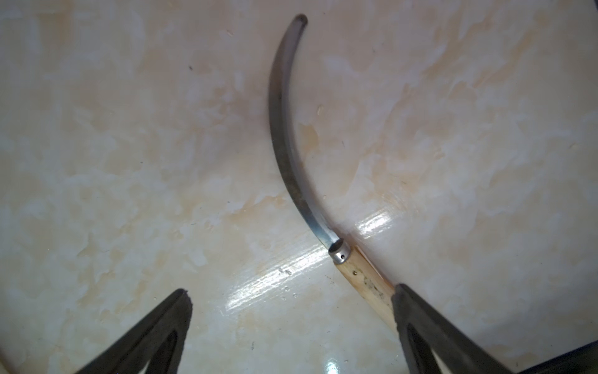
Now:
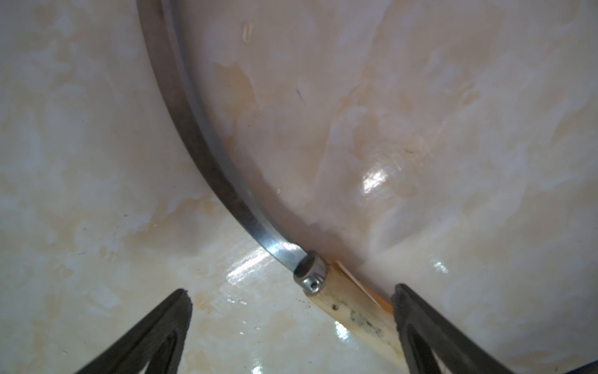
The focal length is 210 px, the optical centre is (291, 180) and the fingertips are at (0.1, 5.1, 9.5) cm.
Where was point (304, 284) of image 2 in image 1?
[335, 256]
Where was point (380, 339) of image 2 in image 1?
[382, 300]
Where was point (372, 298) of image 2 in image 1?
[379, 274]
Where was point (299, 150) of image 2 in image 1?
[339, 174]
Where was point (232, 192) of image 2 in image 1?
[299, 193]
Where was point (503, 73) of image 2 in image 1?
[457, 144]
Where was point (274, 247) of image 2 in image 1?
[319, 231]
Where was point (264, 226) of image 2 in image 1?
[315, 217]
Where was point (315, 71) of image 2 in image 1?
[353, 133]
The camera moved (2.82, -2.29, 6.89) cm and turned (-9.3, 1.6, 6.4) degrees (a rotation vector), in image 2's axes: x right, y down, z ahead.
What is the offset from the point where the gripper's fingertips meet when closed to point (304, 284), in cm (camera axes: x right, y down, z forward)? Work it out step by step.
Match in image 1: (335, 256)
Lens distortion: small
With the camera's turn undone = (335, 256) rotated by (9.3, -1.6, -6.4) degrees = (333, 214)
Parallax in y = 214 - 284 = -70 px
Pixels from centre = 214 - 180 = 34 px
Depth = (focal length * move down - pixels from centre * move ahead) / parallax = (210 * (-2.29) - 34 * 6.89) / (-70) = (-480.9 - 234.26) / (-70) = -715.16 / (-70) = 10.2 cm
Right of the camera ~ 0.6 cm
Down from the camera ~ 4.7 cm
From the fingertips = (right, down, depth) - fingertips = (0.6, 4.7, 10.2) - (0.1, 5.1, 9.5) = (0.5, -0.4, 0.7) cm
If I closed now, would that point be between the fingertips? maybe
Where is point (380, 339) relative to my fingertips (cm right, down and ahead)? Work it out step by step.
Match in image 1: (382, 300)
Lens distortion: small
With the camera's turn undone = (382, 300) rotated by (9.3, -1.6, -6.4) degrees = (379, 248)
Parallax in y = 248 - 339 = -91 px
Pixels from centre = 248 - 180 = 68 px
Depth = (focal length * move down - pixels from centre * move ahead) / parallax = (210 * (-2.29) - 68 * 6.89) / (-91) = (-480.9 - 468.52) / (-91) = -949.42 / (-91) = 10.4 cm
Right of the camera ~ 4.4 cm
Down from the camera ~ 7.4 cm
From the fingertips = (right, down, depth) - fingertips = (4.4, 7.4, 10.4) - (0.1, 5.1, 9.5) = (4.3, 2.3, 0.9) cm
If I closed now, would that point be between the fingertips? no
